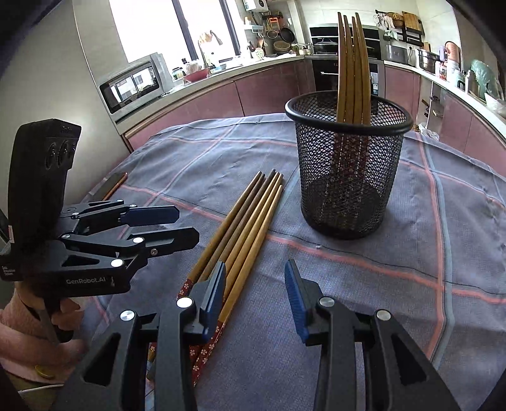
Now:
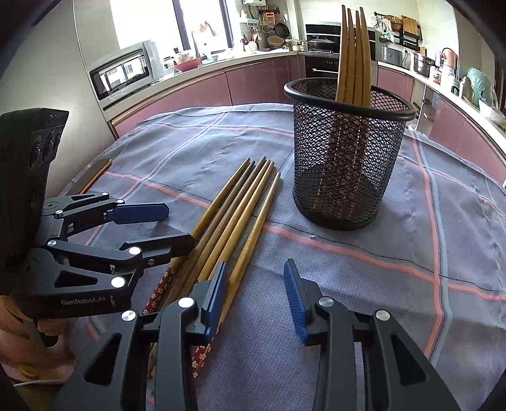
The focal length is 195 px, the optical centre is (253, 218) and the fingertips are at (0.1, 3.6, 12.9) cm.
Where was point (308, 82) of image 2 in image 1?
[309, 97]
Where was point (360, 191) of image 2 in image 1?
[364, 202]
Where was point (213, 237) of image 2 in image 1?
[226, 248]
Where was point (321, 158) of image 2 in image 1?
[324, 171]
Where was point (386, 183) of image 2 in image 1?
[388, 193]
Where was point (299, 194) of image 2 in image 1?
[306, 206]
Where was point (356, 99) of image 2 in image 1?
[357, 111]
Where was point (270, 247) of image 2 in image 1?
[279, 257]
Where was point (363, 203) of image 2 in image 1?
[366, 213]
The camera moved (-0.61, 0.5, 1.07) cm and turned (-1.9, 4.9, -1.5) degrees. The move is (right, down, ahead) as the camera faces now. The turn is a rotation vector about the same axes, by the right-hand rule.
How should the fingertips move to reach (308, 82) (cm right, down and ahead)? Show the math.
Match in image 1: (309, 97)
Lens distortion: too large to triangulate
Depth ≈ 12.1 cm
Right of the camera ≈ 4.3 cm
Down from the camera ≈ -10.8 cm
From the fingertips = (right, down, depth) - fingertips = (4.3, -10.8, 12.1) - (0.1, 3.6, 12.9) = (4.2, -14.4, -0.8) cm
If I closed now, would that point be between the fingertips? no
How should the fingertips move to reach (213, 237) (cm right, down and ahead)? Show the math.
Match in image 1: (226, 248)
Lens distortion: small
Corrected for the turn = (226, 248) rotated by (1.9, -4.9, 1.5) degrees = (208, 241)
Parallax in x = 208 - 213 = -5 px, too small to triangulate
Depth ≈ 15.0 cm
Right of the camera = (x - centre x) · depth / focal length = (213 - 253) · 15.0 / 195 = -3.1 cm
Down from the camera = (y - centre y) · depth / focal length = (237 - 218) · 15.0 / 195 = 1.5 cm
From the fingertips = (right, down, depth) - fingertips = (-3.1, 1.5, 15.0) - (0.1, 3.6, 12.9) = (-3.2, -2.1, 2.1) cm
If I closed now, would that point be between the fingertips? no
